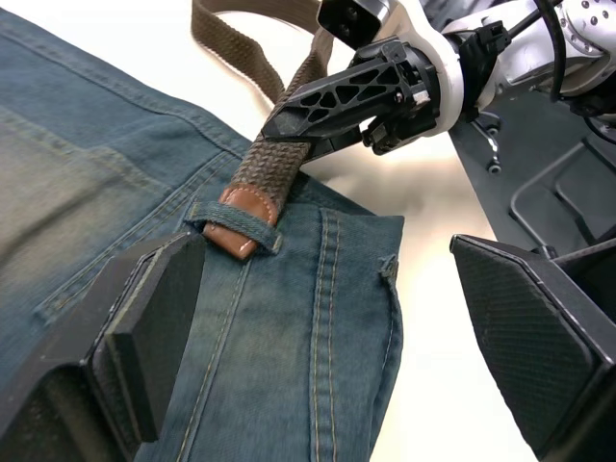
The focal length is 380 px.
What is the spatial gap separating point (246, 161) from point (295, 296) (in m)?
0.086

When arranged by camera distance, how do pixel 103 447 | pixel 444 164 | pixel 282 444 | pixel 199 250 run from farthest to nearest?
1. pixel 444 164
2. pixel 282 444
3. pixel 199 250
4. pixel 103 447

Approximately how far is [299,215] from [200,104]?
5.12 inches

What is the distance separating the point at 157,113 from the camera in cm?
26.9

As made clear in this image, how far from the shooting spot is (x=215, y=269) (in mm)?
205

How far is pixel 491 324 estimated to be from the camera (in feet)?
0.274

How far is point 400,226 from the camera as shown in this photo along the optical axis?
10.34 inches

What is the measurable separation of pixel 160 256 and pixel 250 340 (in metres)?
0.120

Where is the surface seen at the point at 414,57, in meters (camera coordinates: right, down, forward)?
(0.058, -0.093, 0.203)

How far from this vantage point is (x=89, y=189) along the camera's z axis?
0.215 m

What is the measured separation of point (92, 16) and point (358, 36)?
0.244 meters

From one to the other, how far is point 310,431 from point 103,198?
0.538 feet

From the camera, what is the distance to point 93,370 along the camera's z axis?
0.054 meters

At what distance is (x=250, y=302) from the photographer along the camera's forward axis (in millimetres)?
199

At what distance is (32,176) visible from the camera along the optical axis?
0.213m

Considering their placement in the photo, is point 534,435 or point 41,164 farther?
point 41,164

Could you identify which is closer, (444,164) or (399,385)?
(399,385)

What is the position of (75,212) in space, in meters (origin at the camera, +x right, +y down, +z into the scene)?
(-0.124, -0.010, 0.204)

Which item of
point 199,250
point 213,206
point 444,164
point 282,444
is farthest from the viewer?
point 444,164

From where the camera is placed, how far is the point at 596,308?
0.064 meters

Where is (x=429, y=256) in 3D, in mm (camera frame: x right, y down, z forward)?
(84, 17, 257)

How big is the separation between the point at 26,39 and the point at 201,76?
130mm

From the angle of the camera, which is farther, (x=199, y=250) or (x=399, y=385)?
(x=399, y=385)
